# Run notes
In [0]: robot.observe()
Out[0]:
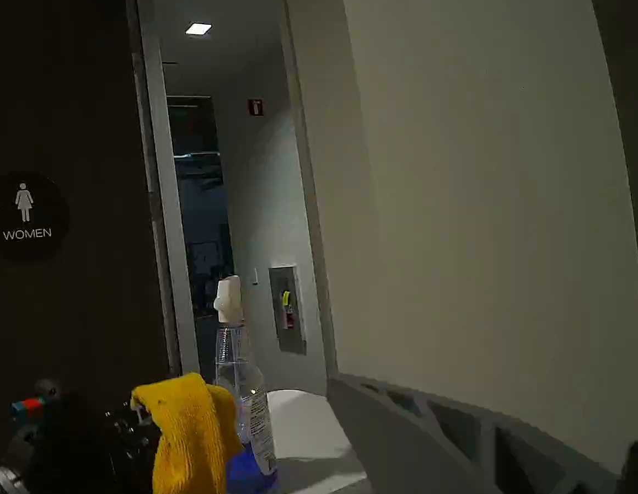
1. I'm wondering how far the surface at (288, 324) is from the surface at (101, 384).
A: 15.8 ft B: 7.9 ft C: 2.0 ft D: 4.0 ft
B
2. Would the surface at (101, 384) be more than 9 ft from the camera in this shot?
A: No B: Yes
A
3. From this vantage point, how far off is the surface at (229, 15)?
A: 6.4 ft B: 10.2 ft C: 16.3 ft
B
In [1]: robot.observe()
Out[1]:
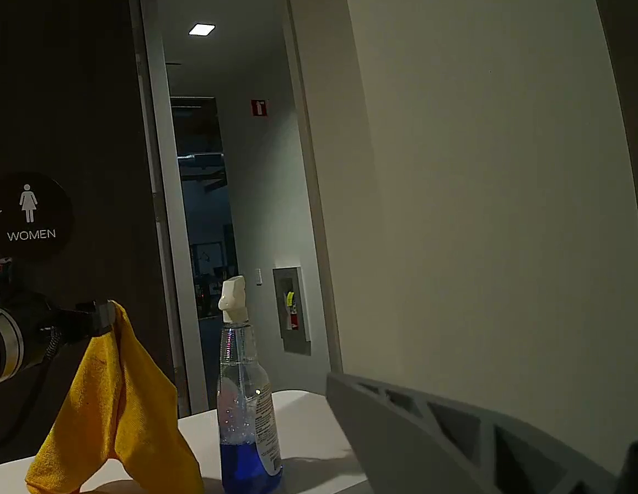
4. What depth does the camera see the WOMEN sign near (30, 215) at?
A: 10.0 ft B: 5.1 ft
B
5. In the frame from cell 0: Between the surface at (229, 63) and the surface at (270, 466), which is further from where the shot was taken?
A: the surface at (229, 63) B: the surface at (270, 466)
A
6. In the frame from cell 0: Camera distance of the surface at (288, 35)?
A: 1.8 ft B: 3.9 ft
B
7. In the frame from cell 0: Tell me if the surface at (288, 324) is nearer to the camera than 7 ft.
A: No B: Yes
A
